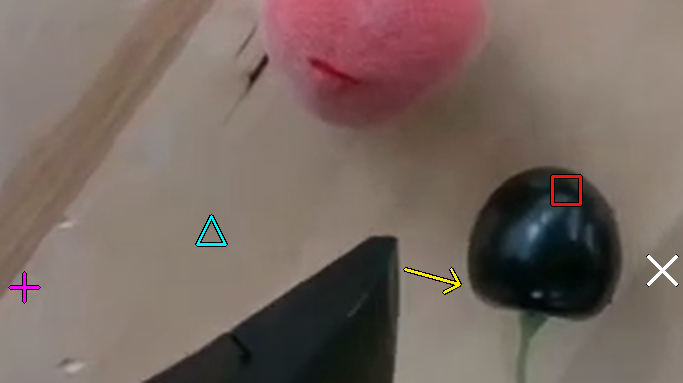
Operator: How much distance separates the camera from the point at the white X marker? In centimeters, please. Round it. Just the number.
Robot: 13
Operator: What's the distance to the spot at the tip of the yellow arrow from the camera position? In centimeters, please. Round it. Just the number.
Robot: 14
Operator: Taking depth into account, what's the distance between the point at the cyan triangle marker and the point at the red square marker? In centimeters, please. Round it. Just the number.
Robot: 6
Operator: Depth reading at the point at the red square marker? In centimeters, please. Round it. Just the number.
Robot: 12
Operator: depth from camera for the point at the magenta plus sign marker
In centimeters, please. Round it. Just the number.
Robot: 14
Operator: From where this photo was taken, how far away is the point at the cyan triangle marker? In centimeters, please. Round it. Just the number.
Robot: 14
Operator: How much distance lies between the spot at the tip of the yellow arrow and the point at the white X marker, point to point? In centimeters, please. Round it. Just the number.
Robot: 4
